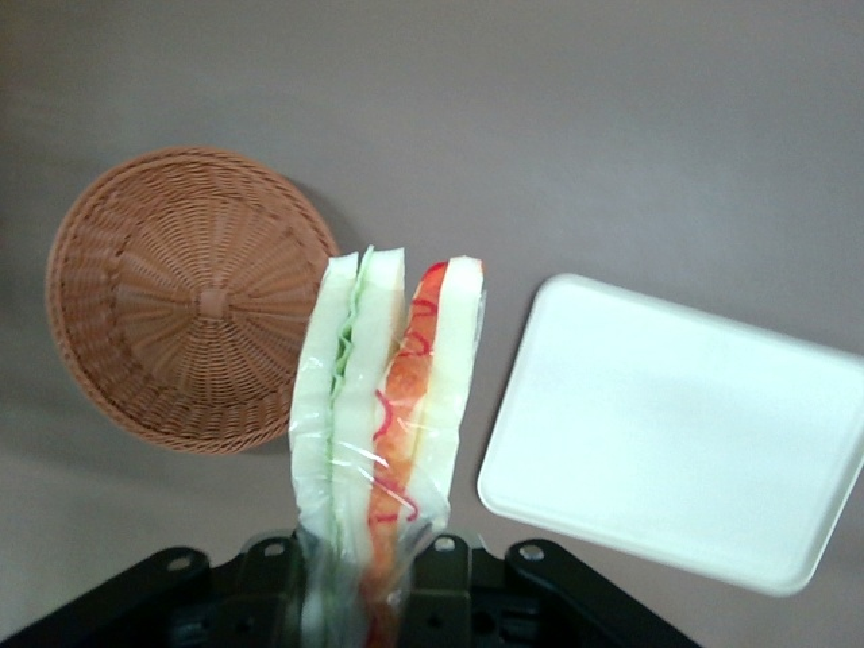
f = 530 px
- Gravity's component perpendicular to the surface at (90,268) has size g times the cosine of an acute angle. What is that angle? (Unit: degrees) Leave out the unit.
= 57
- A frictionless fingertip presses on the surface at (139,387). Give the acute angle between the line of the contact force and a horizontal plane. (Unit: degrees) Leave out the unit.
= 35
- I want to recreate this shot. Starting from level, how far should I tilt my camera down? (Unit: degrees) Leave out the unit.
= 82
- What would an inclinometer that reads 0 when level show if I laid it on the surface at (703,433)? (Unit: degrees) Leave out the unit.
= 1
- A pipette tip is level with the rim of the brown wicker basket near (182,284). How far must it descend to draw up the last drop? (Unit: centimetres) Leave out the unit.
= 4.3
